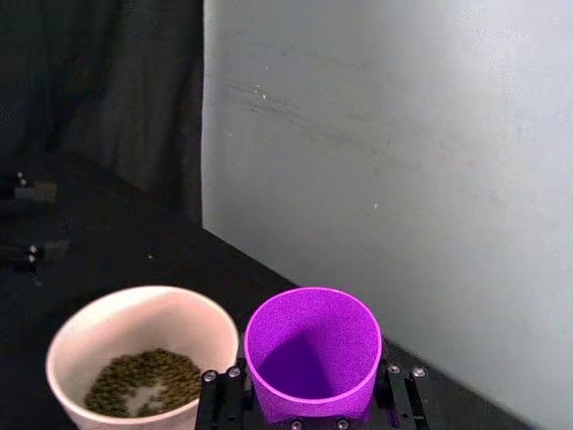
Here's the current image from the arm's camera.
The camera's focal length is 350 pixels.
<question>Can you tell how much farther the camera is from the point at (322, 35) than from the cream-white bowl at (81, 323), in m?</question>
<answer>0.411</answer>
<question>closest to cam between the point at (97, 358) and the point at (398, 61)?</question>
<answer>point at (97, 358)</answer>
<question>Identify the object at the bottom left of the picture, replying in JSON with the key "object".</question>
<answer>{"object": "pale bowl or cup holding small greenish-brown grains"}</answer>
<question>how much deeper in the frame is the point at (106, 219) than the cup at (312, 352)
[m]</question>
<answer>0.394</answer>
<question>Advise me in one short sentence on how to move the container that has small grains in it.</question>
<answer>Keep it upright and move it slowly so the grains don't spill.</answer>
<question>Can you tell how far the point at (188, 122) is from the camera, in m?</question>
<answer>0.824</answer>
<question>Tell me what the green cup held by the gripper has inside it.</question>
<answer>The held cup is purple, and it looks empty.</answer>
